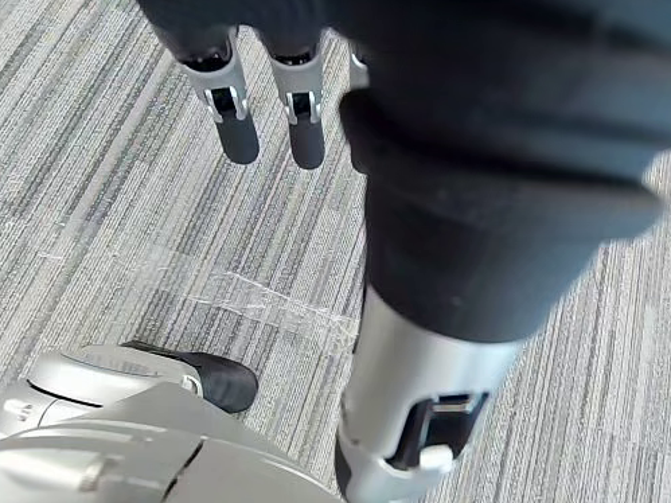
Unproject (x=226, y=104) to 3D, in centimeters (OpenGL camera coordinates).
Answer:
(-4.3, 5.8, -16.2)

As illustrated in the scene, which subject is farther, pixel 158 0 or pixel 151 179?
pixel 151 179

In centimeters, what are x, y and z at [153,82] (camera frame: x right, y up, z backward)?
(-26.9, 25.2, -61.3)

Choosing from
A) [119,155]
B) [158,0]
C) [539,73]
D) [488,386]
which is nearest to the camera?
[539,73]

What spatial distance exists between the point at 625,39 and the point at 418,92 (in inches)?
1.03

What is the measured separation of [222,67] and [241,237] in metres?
0.483

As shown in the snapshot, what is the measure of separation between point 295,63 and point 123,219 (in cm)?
51.1

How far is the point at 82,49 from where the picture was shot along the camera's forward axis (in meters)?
0.597

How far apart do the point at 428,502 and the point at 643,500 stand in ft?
1.386

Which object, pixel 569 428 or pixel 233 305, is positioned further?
pixel 569 428

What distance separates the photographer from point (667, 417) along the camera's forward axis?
758 mm

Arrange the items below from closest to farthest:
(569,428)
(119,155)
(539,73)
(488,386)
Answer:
(539,73) → (488,386) → (119,155) → (569,428)

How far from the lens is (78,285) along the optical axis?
1.794 feet

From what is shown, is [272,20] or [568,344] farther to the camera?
[568,344]

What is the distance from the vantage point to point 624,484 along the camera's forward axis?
703 mm

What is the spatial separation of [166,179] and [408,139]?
59.2 cm

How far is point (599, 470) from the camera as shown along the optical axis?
692 millimetres

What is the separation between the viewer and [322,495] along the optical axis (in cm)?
17.1

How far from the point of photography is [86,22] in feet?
1.984

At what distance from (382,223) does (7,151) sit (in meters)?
0.658

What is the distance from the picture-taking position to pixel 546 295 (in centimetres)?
8.5

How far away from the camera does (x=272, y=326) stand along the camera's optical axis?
1.951 feet

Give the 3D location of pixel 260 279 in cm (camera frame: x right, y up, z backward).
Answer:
(-10.8, -3.9, -60.1)
